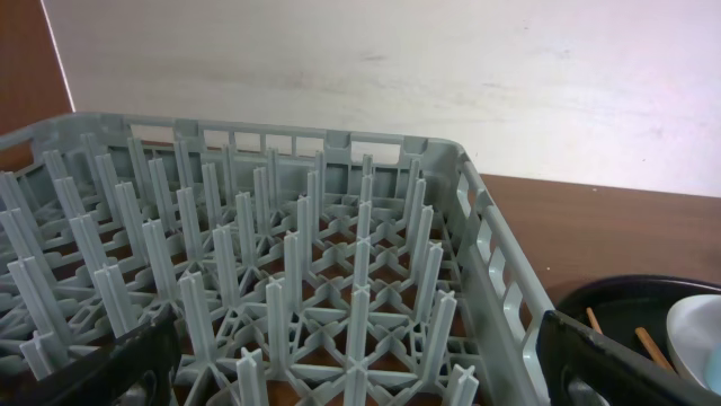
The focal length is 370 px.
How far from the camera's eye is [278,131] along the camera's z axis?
0.45 m

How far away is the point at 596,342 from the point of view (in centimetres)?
7.4

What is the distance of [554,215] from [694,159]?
0.931ft

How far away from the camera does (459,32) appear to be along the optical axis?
52.7 centimetres

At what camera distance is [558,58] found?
530 millimetres

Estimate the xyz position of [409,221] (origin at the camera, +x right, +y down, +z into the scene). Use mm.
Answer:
(57, 21, 435)

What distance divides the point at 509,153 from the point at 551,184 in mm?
86

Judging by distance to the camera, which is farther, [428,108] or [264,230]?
[428,108]

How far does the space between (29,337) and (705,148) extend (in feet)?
2.87

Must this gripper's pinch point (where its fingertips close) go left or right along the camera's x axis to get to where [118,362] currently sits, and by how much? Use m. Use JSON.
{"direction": "left", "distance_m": 0.048}

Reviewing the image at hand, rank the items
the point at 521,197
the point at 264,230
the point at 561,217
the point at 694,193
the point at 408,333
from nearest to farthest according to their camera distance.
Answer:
the point at 408,333 → the point at 264,230 → the point at 561,217 → the point at 521,197 → the point at 694,193

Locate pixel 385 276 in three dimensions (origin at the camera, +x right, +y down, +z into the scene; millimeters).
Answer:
(24, 72, 359)

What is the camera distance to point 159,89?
609 millimetres

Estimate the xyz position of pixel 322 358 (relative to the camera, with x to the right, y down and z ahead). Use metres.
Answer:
(-0.029, 0.116, 0.274)

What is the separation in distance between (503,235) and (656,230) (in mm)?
376

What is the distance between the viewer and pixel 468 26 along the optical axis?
52.2 centimetres

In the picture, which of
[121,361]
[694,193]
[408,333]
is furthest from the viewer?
[694,193]

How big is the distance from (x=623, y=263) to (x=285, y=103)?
0.52 metres

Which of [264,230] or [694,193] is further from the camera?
[694,193]

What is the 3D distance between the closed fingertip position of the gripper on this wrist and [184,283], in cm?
16.9

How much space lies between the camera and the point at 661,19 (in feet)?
1.63

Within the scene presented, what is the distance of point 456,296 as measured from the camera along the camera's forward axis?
0.34 m

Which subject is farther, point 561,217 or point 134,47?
point 134,47

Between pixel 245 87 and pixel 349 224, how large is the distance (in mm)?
323

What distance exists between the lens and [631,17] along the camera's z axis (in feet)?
1.63

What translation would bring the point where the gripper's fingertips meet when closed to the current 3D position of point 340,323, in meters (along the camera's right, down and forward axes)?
(-0.016, 0.063, 0.202)

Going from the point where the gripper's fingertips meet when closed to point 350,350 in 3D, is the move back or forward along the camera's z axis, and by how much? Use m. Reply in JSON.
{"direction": "forward", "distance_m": 0.159}
